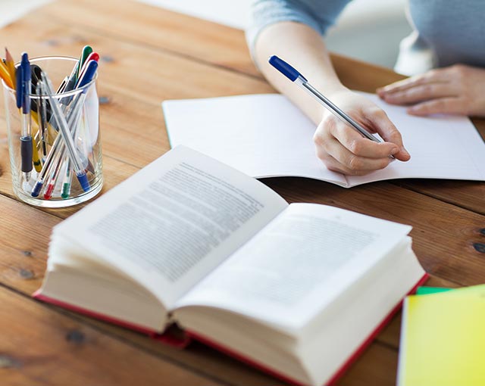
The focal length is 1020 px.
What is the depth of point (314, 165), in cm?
111.5
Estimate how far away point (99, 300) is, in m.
0.908
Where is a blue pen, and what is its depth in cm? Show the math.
Location: (24, 114)
Endpoints: (23, 54), (27, 179)
Span in pixels = √((27 - 23)² + (179 - 54)²) = 125 px
True span ≈ 12.0 cm
Depth = focal length · true span / span in pixels = 1020 · 12.0 / 125 = 97.9 cm
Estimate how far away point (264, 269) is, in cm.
89.0
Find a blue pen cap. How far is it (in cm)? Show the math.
Location: (285, 68)
Endpoints: (270, 57), (305, 79)
Span in pixels = √((305 - 270)² + (79 - 57)²) = 41 px
True span ≈ 4.3 cm
Depth = focal length · true span / span in pixels = 1020 · 4.3 / 41 = 107.0 cm
